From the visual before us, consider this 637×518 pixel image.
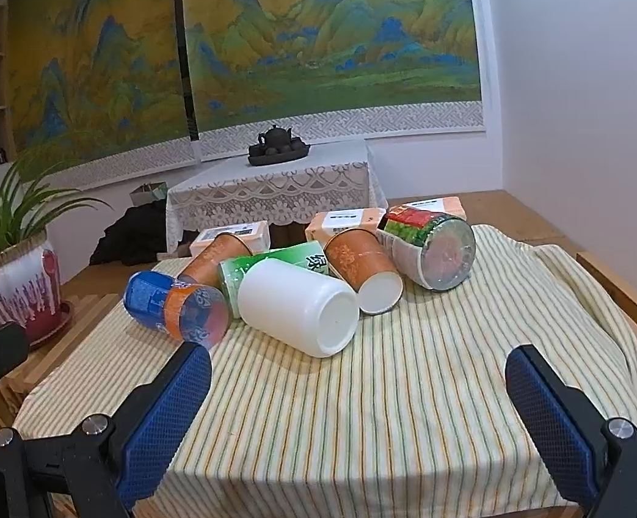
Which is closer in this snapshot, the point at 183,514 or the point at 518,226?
the point at 183,514

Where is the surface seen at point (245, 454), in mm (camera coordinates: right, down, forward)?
(-55, 140, 242)

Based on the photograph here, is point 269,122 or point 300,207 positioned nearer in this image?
point 300,207

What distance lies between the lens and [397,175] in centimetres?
184.3

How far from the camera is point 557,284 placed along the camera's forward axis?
15.62 inches

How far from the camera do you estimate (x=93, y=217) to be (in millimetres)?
2060

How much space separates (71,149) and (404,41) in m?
2.014

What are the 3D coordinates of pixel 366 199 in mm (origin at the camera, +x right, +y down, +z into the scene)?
(152, -189, 1182)

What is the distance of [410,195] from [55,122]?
7.248ft

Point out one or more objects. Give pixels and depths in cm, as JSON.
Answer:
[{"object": "pale orange boxes", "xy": [256, 234], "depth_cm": 54.7}, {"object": "striped tablecloth", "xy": [355, 427], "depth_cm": 25.3}]

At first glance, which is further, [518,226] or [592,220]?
[518,226]

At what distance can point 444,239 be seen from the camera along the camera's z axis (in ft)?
1.246

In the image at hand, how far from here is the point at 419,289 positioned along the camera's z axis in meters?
0.419

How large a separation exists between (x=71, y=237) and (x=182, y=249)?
4.570ft

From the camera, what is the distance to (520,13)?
1.149 meters

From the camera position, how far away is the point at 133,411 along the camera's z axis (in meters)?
0.079

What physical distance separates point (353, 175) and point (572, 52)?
0.850 metres

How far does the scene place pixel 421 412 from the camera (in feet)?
0.832
